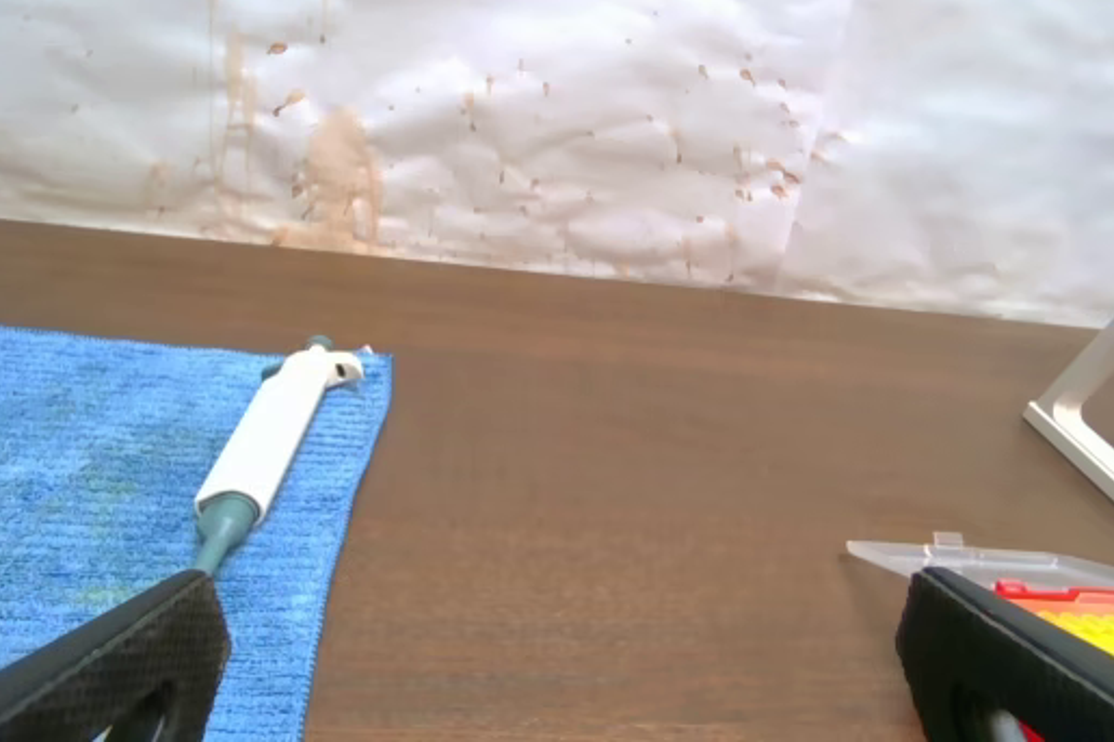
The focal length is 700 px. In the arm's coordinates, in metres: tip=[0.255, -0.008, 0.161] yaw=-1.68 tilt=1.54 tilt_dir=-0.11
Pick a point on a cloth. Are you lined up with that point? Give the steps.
Cloth: at (48, 431)
Where the gripper would land if lowered vertically: below the picture
Error right in the picture ≈ -0.249 m
Error up in the picture ≈ 0.211 m
Picture right, in the arm's axes = (cos(yaw), sin(yaw)) = (cos(-1.68), sin(-1.68)) = (-0.109, -0.994)
Picture up, in the arm's axes = (-sin(yaw), cos(yaw)) = (0.994, -0.109)
Move = error right · picture right + error up · picture up = -0.249 · (-0.109, -0.994) + 0.211 · (0.994, -0.109) = (0.237, 0.225) m
New position = tip + move = (0.255, -0.008) + (0.237, 0.225) = (0.492, 0.217) m
Distance to move = √(0.237² + 0.225²) = 0.327 m
Lined up (within 0.02 m)? 0.327 ≥ 0.02, so no
